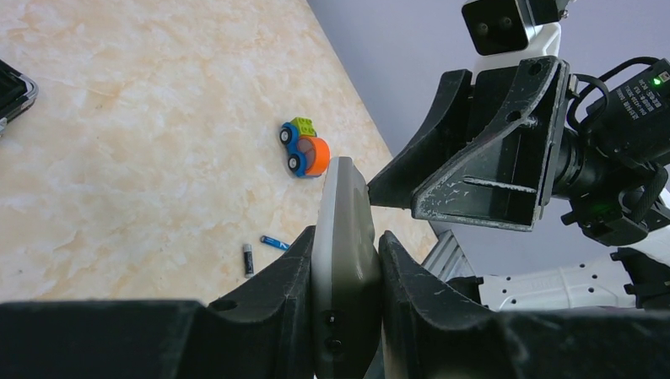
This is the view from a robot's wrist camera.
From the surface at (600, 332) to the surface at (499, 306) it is 56.7 cm.
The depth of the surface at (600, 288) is 46.6 cm.
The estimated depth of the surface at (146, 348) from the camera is 3.2 cm.
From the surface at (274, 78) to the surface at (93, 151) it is 34.0 cm.
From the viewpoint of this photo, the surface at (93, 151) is 39.2 cm away.
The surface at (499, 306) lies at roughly 52.8 cm from the camera.
